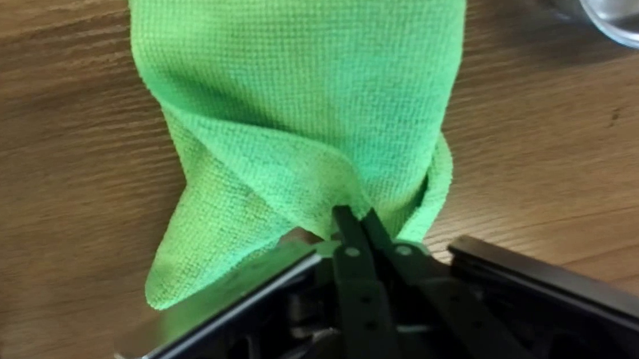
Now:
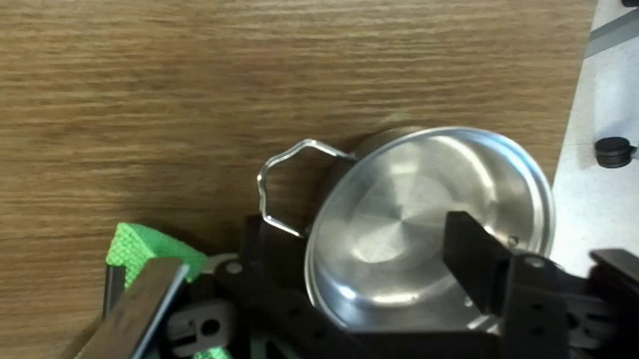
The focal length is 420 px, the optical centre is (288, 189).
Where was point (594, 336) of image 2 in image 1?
on the gripper
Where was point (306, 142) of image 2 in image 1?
out of view
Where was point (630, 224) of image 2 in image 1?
out of view
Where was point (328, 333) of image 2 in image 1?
on the gripper
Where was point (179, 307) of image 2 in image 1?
on the gripper
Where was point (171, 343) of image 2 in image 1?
on the gripper
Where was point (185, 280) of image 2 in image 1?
on the gripper
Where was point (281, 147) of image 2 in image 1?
out of view
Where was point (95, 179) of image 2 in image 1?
out of view
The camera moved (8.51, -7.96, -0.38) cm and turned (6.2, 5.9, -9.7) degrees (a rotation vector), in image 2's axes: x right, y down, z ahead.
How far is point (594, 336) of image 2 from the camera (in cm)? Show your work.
Match in image 1: it moves with the camera, so can't triangulate
Estimated depth ≈ 11.9 cm
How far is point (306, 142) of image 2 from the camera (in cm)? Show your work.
Match in image 1: out of view, so can't triangulate
Estimated depth ≈ 17.2 cm
